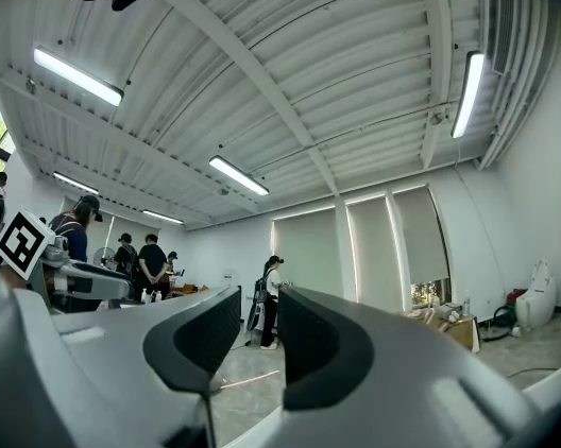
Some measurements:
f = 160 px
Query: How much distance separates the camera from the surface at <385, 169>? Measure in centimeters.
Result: Roughly 282 centimetres.
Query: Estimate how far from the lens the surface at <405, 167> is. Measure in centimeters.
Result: Approximately 261 centimetres.
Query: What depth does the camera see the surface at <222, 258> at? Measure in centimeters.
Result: Roughly 447 centimetres.
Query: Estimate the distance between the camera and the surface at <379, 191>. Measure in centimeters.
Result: I'd estimate 300 centimetres.
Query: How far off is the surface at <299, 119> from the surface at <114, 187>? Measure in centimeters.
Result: Straight line: 487 centimetres.
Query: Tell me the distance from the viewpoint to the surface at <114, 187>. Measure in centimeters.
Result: The camera is 291 centimetres from the surface at <114, 187>.
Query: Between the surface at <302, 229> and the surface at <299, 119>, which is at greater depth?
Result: The surface at <302, 229>, I'd say.
